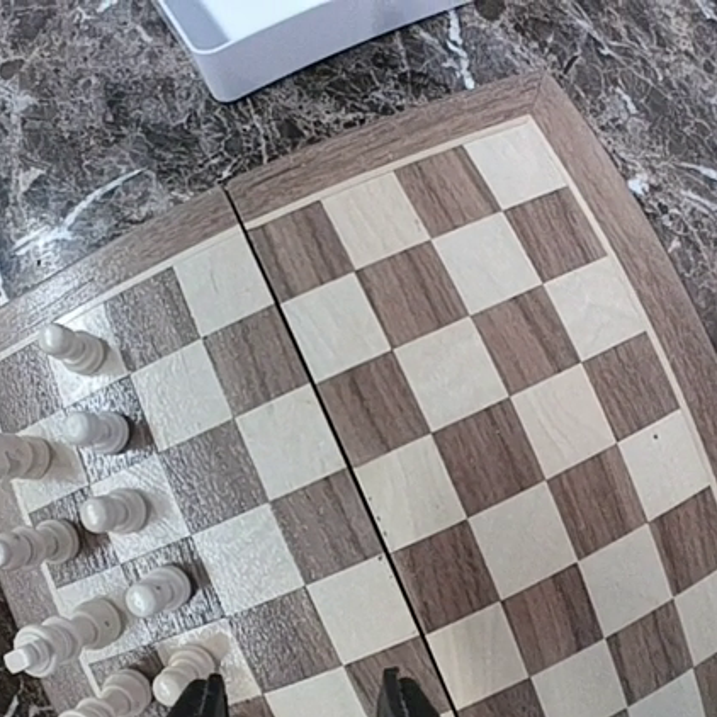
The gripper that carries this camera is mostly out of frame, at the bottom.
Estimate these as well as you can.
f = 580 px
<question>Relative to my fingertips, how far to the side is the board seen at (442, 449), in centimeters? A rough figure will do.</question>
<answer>Right: 5 centimeters</answer>
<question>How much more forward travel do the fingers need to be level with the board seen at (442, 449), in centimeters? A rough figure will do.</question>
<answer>Approximately 10 centimeters</answer>
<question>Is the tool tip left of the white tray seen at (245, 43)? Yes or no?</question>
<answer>No</answer>
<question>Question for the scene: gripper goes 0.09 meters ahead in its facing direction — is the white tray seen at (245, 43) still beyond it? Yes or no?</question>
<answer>Yes</answer>
